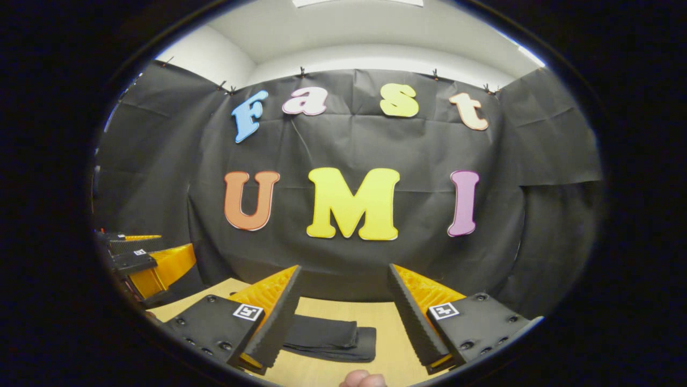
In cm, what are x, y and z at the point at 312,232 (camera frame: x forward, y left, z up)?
(65.9, 12.6, -15.3)

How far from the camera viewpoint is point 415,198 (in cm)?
62.6

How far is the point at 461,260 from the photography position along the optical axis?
58.9 cm

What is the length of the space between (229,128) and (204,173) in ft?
1.06

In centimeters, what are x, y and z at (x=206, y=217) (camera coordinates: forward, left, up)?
(66.6, 71.2, -11.5)

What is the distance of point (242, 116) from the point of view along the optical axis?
0.72 meters

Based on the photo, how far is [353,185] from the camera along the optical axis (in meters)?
0.66

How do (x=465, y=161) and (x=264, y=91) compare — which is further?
(x=264, y=91)

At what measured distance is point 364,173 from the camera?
661 millimetres

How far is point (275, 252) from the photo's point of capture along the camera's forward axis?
66.1cm

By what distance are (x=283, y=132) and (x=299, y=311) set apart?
2.970ft

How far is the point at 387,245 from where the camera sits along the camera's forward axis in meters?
0.62

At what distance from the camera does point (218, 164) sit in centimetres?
69.3

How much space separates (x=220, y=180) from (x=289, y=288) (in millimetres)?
863

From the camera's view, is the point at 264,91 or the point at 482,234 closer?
the point at 482,234

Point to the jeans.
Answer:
(327, 337)

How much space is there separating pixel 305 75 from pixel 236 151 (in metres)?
0.65
